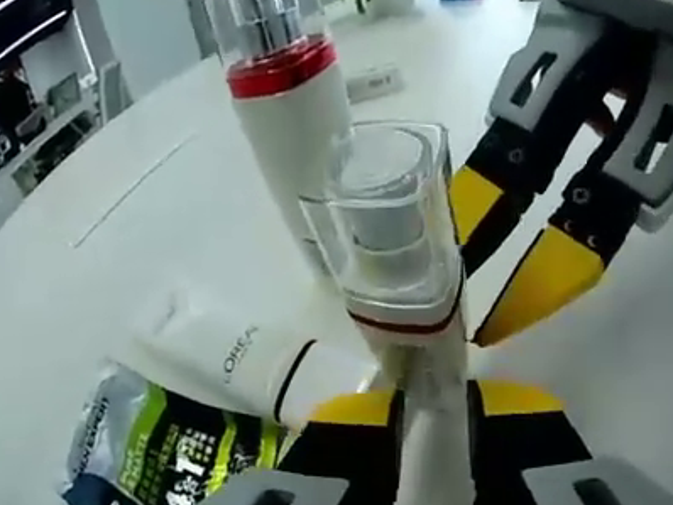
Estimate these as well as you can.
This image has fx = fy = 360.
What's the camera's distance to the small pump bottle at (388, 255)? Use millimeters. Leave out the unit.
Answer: 66
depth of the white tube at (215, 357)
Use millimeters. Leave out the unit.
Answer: 168
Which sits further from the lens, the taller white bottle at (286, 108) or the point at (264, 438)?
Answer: point at (264, 438)
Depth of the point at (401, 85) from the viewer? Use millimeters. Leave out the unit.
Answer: 393
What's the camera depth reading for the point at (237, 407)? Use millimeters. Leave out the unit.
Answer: 160
